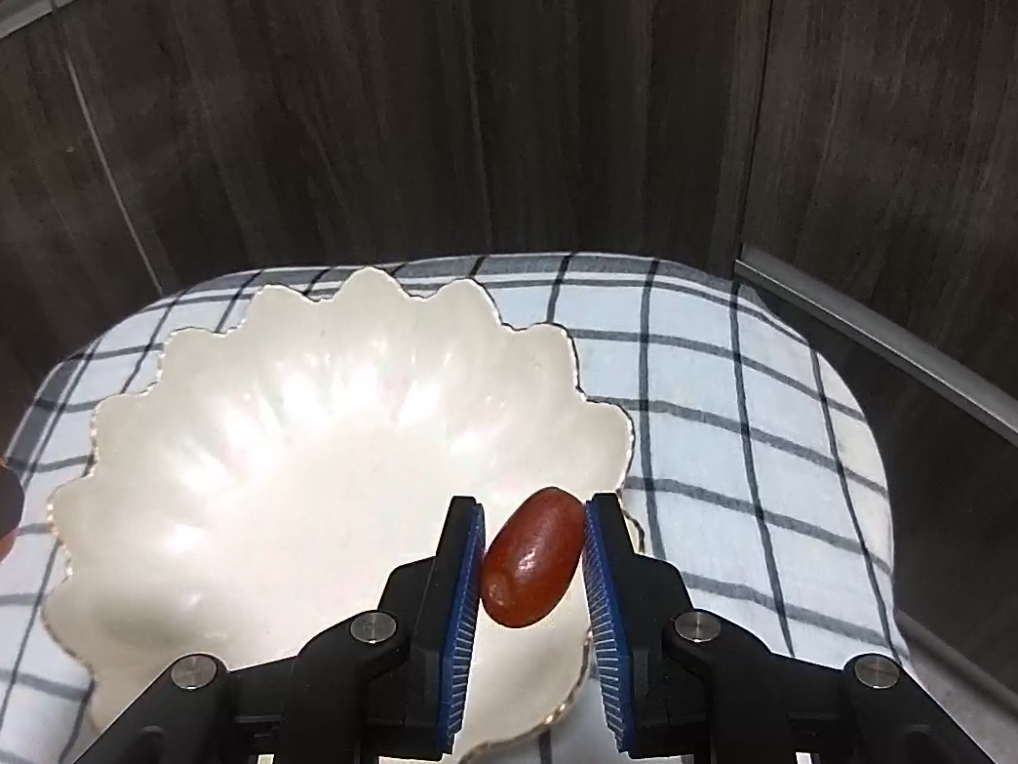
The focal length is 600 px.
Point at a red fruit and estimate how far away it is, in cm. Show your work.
Position in the image: (531, 567)
Opposite edges: (496, 533), (571, 583)
Span in pixels = sqrt((571 - 496)**2 + (583 - 533)**2) = 90 px
Real span ~ 1.7 cm
Depth = focal length * real span / span in pixels = 600 * 1.7 / 90 = 11.3 cm
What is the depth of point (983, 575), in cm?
46.1
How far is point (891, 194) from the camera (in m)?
0.388
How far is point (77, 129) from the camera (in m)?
0.400
